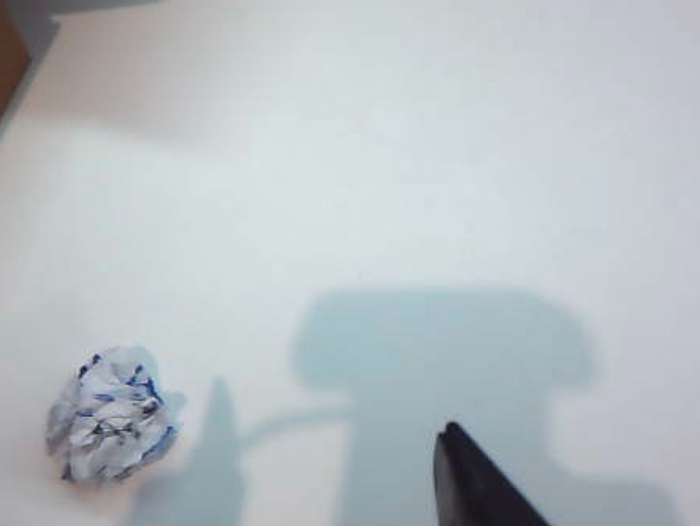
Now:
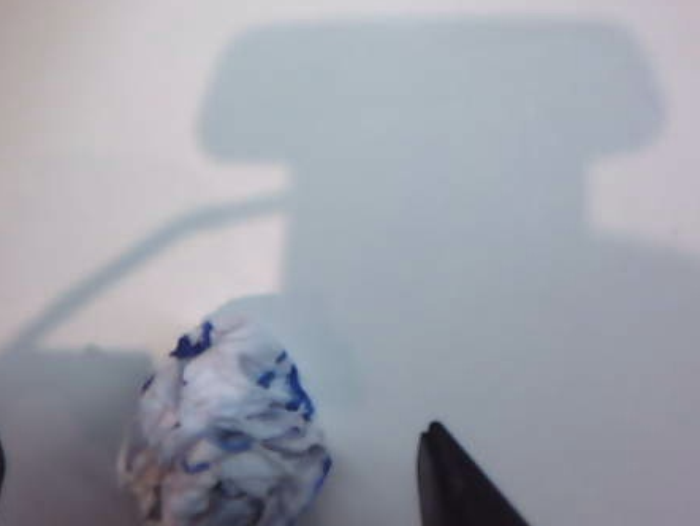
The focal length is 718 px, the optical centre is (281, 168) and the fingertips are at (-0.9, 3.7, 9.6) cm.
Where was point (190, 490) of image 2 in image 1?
[82, 430]
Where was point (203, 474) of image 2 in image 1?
[89, 419]
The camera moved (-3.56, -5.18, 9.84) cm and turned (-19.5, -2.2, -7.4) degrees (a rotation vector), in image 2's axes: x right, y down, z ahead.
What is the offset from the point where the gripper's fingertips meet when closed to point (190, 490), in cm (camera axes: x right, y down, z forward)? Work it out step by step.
In image 1: (82, 430)
Lens distortion: small
Corrected for the turn = (82, 430) rotated by (19.5, 2.2, 7.4) degrees = (107, 150)
Shift in y = 150 - 490 = -340 px
Pixels from centre = 150 - 168 = -18 px
Depth = (focal length * move down - pixels from centre * move ahead) / shift = (718 * (-5.18) - (-18) * 9.84) / (-340) = (-3719.24 - (-177.12)) / (-340) = -3542.12 / (-340) = 10.4 cm
Right of the camera = (x - centre x) * depth / focal length = (190 - 281) * 10.4 / 718 = -1.3 cm
Down from the camera = (y - centre y) * depth / focal length = (490 - 168) * 10.4 / 718 = 4.7 cm
From the fingertips = (right, down, depth) - fingertips = (-1.3, 4.7, 10.4) - (-0.9, 3.7, 9.6) = (-0.4, 1.0, 0.8) cm
Between the fingers? maybe
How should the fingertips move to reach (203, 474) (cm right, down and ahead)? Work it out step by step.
In image 1: (89, 419)
Lens distortion: small
Corrected for the turn = (89, 419) rotated by (19.5, 2.2, 7.4) degrees = (114, 142)
Shift in y = 142 - 474 = -332 px
Pixels from centre = 142 - 168 = -26 px
Depth = (focal length * move down - pixels from centre * move ahead) / shift = (718 * (-5.18) - (-26) * 9.84) / (-332) = (-3719.24 - (-255.84)) / (-332) = -3463.4 / (-332) = 10.4 cm
Right of the camera = (x - centre x) * depth / focal length = (203 - 281) * 10.4 / 718 = -1.1 cm
Down from the camera = (y - centre y) * depth / focal length = (474 - 168) * 10.4 / 718 = 4.4 cm
From the fingertips = (right, down, depth) - fingertips = (-1.1, 4.4, 10.4) - (-0.9, 3.7, 9.6) = (-0.2, 0.7, 0.8) cm
Between the fingers? maybe
